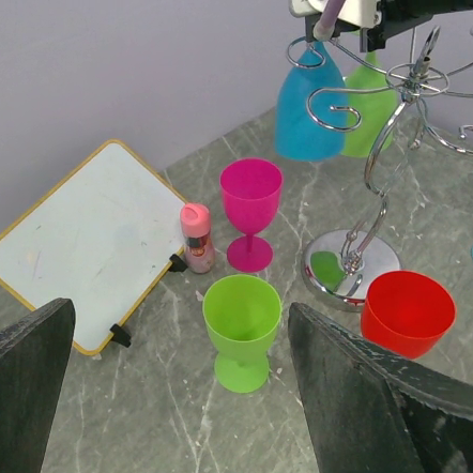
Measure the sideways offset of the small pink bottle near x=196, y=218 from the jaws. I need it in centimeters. 1.1 centimeters to the right
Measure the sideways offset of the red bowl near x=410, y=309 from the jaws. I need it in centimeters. 25.6 centimeters to the right
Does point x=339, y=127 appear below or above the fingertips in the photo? above
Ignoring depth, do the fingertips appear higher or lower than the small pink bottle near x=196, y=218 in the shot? lower
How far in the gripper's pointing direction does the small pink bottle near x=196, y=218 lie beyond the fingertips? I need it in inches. ~13.2 inches
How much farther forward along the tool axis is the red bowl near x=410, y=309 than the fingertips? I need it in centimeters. ~18.5 centimeters
